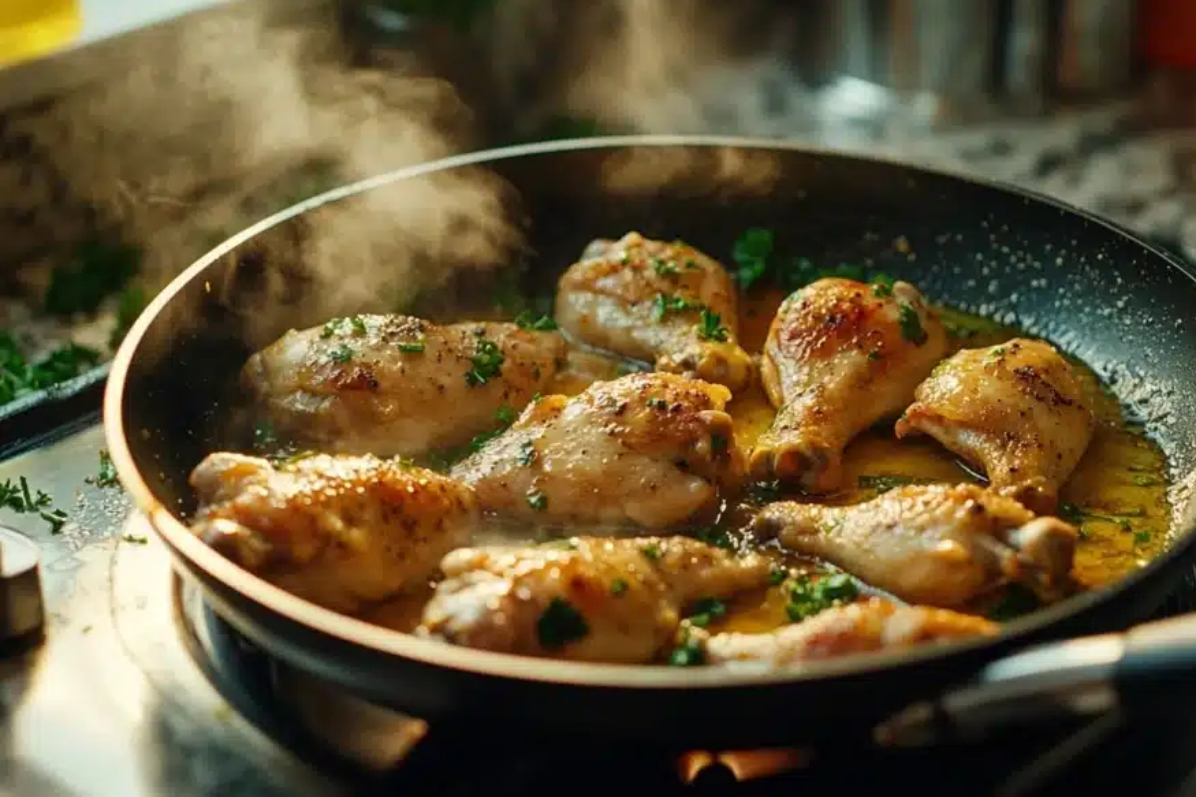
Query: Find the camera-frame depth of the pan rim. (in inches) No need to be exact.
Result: 22 inches
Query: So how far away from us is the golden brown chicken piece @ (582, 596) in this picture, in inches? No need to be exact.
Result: 24 inches
